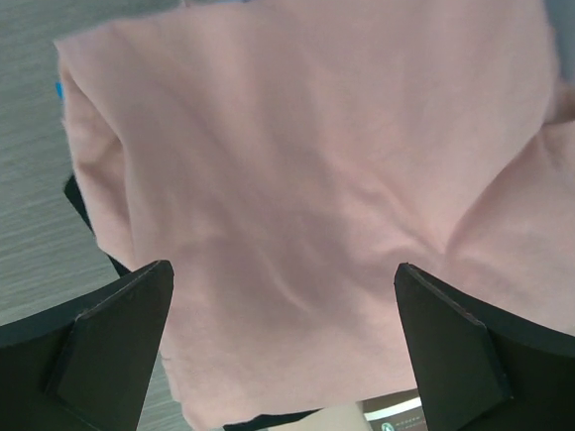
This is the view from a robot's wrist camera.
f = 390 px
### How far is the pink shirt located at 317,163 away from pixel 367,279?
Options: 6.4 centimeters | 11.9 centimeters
6.4 centimeters

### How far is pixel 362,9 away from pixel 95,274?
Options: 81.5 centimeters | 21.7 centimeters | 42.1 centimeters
21.7 centimeters

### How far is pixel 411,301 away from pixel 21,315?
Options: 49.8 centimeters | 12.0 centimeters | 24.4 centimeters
24.4 centimeters

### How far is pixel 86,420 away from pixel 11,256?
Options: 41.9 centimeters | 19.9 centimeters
19.9 centimeters

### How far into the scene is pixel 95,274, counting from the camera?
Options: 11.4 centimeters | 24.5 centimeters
24.5 centimeters

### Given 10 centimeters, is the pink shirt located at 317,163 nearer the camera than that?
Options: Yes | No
No

